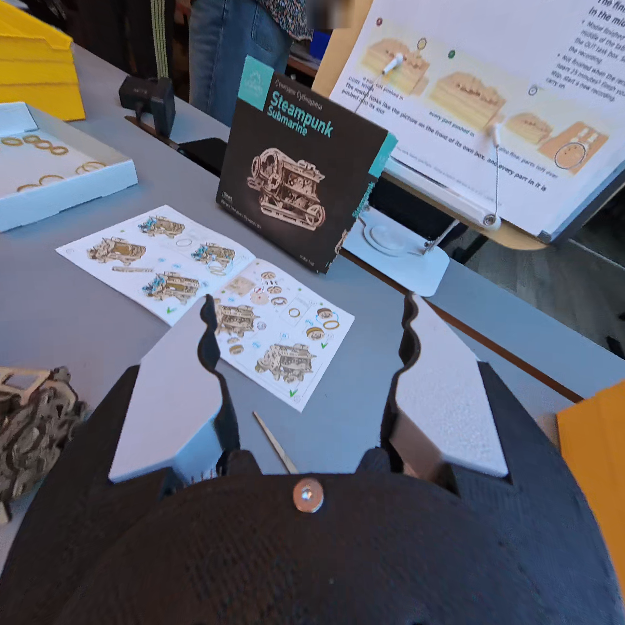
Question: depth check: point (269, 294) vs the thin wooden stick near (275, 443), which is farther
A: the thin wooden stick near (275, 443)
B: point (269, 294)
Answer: B

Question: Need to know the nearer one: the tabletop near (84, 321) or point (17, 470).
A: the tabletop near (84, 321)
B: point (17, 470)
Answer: B

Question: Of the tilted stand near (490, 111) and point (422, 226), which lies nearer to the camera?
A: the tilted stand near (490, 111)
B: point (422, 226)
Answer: A

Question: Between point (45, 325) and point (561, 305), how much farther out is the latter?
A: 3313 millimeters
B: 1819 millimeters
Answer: B

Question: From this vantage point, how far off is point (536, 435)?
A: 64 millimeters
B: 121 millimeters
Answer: A

